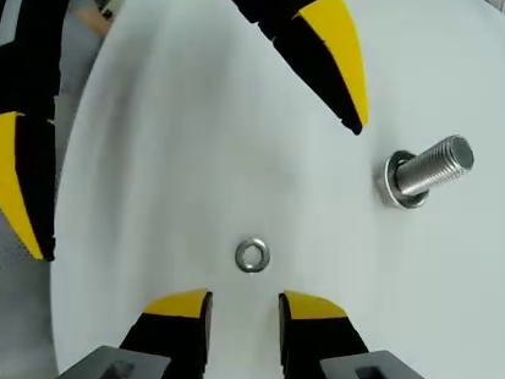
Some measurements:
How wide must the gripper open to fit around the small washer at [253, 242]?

0.8 inches.

